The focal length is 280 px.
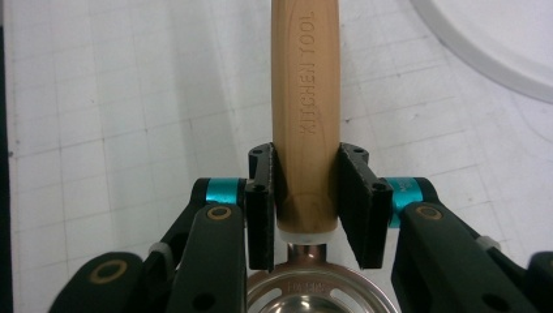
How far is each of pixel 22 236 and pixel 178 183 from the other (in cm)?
8.2

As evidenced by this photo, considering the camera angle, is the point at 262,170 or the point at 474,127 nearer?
the point at 262,170

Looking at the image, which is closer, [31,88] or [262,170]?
[262,170]

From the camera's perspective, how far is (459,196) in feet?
0.470

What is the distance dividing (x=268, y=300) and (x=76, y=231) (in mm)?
112

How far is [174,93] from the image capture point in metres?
0.157

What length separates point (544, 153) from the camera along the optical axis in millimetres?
148

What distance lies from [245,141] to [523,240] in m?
0.147

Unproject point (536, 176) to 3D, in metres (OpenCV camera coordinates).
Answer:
(0.134, 0.011, 0.145)

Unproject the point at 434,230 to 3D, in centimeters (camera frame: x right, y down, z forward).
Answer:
(3.5, 1.6, 6.1)

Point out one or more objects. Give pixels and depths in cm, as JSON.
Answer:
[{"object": "handle", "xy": [307, 131], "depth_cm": 8.7}]

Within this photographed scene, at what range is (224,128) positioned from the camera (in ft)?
0.499

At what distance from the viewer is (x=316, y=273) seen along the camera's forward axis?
0.291 feet

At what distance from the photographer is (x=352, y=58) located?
16.0 cm

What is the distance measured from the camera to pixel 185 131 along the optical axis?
0.500 ft

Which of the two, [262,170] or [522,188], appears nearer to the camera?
[262,170]

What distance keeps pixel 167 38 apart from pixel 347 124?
11.4 centimetres

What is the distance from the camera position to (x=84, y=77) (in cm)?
16.0
